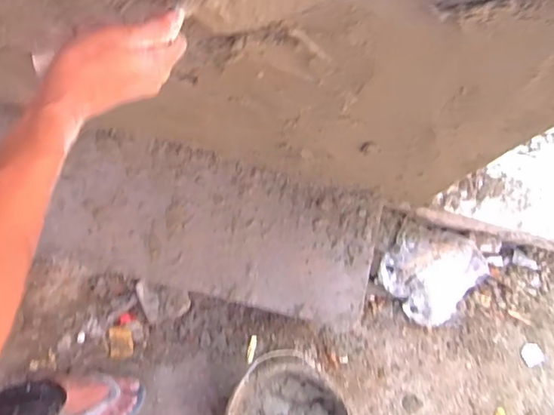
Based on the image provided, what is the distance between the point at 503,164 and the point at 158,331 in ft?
2.974

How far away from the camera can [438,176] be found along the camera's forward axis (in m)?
0.928

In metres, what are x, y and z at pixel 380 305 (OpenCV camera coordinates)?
(0.249, 0.236, 1.242)

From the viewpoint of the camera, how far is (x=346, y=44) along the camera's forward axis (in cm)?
56.3

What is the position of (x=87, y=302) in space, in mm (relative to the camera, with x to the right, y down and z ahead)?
(-447, 225, 1209)

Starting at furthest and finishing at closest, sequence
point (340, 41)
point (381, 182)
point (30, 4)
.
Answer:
1. point (381, 182)
2. point (30, 4)
3. point (340, 41)

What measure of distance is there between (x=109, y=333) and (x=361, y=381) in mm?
603

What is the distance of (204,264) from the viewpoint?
1105 millimetres

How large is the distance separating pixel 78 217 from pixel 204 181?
281 millimetres

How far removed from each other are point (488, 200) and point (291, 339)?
0.545m

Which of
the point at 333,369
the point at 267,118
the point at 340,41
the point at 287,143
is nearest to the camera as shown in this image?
the point at 340,41

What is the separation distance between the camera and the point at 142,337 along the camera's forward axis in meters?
1.207

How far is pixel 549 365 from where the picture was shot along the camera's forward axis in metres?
1.216

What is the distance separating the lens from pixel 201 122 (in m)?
0.932

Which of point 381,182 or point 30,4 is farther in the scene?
point 381,182

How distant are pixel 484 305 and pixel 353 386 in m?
0.382

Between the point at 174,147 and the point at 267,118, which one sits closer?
the point at 267,118

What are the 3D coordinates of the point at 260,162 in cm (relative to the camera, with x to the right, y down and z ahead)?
(-3.7, -9.9, 113.4)

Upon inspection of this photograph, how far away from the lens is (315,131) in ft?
2.764

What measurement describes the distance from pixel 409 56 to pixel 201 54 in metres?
0.292

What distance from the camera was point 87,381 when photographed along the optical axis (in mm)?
1148

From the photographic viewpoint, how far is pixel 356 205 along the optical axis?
3.701 feet

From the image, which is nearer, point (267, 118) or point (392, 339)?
point (267, 118)
